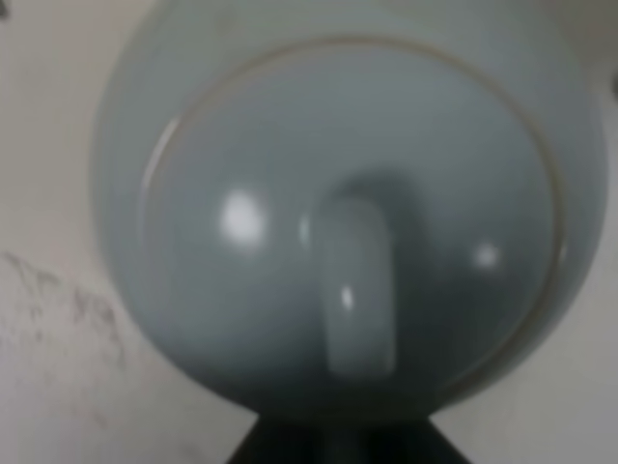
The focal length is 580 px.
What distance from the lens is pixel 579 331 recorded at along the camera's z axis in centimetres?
26.2

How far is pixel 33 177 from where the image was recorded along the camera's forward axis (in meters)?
0.245

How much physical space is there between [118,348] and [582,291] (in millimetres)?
207

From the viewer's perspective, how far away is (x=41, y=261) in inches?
10.01

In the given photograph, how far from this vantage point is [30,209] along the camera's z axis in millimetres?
249

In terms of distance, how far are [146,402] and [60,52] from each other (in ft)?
0.511

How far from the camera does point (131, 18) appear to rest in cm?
22.9

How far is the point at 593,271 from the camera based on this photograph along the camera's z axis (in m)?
0.254

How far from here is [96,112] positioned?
23.8cm

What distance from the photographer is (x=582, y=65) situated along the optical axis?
0.229 m

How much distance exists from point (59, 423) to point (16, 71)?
6.20 inches

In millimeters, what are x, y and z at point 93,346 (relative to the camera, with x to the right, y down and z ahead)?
(-97, 49, 264)

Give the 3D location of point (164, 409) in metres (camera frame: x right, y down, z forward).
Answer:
(-0.067, 0.080, 0.271)

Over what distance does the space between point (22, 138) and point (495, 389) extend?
232 millimetres

